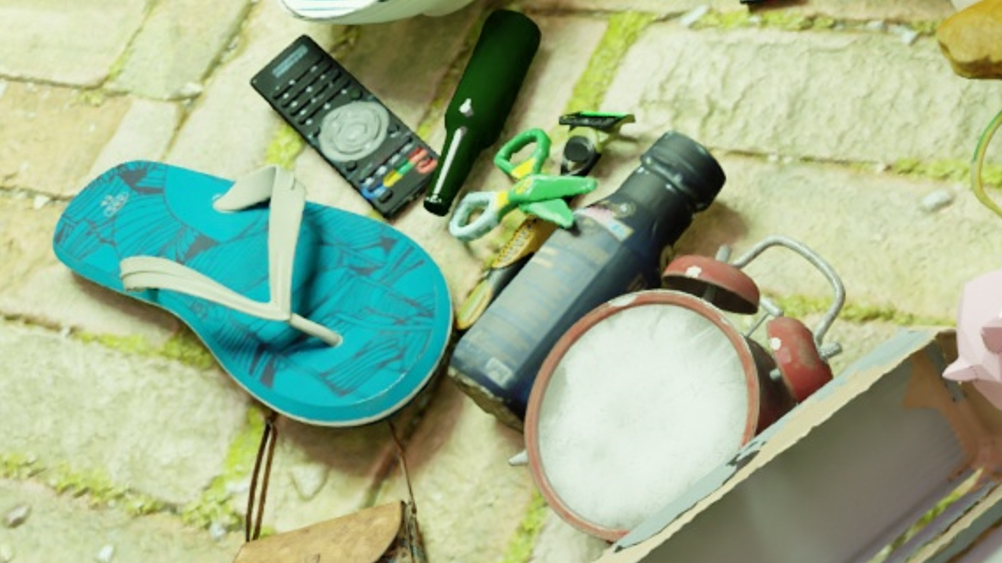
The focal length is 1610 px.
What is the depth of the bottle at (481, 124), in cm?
86.2
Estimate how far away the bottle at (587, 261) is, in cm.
76.0
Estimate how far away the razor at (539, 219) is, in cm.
81.4
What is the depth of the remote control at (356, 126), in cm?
90.1
